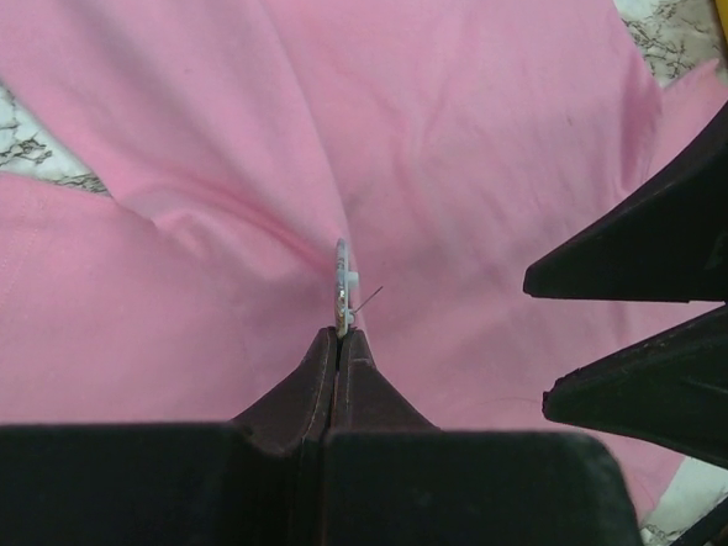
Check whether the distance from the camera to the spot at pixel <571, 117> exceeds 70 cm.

Nope.

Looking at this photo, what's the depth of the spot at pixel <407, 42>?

Roughly 28.7 cm.

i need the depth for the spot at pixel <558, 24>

Roughly 33.3 cm.

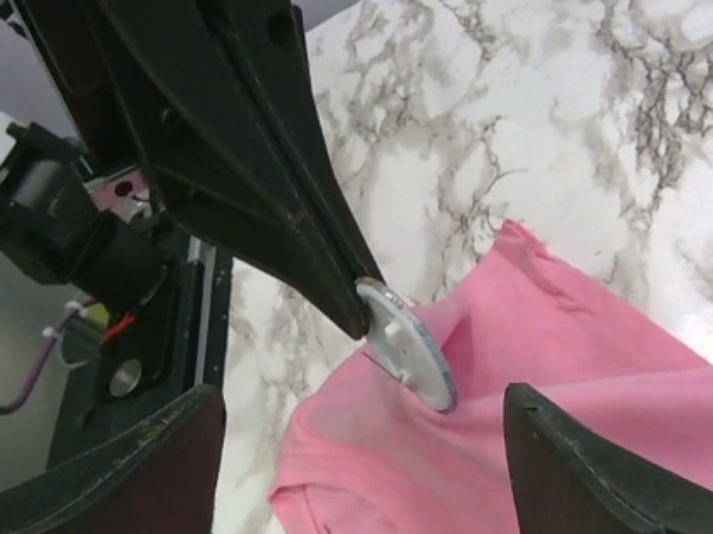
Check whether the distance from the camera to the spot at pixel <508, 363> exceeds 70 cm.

Nope.

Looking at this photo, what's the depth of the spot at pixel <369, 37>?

Roughly 58.7 cm.

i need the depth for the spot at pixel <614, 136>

Roughly 37.7 cm.

